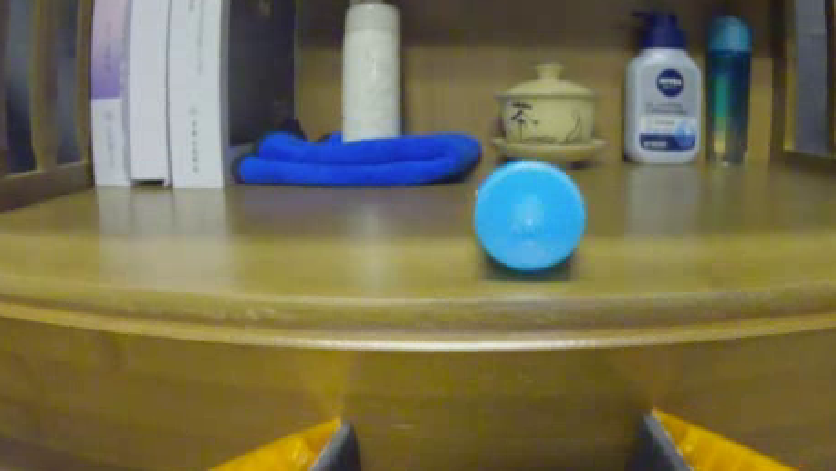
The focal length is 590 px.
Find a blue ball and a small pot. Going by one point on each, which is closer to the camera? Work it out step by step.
Blue ball: at (530, 201), depth ≈ 16.2 cm
Small pot: at (546, 104), depth ≈ 39.9 cm
Depths: 16.2 < 39.9
Closer to the camera: blue ball
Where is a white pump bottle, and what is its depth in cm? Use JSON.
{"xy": [369, 31], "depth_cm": 41.0}
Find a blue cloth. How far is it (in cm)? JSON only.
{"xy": [409, 159], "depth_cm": 33.8}
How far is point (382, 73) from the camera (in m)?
0.42
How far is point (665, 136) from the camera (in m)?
0.45
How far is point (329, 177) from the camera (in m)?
0.32
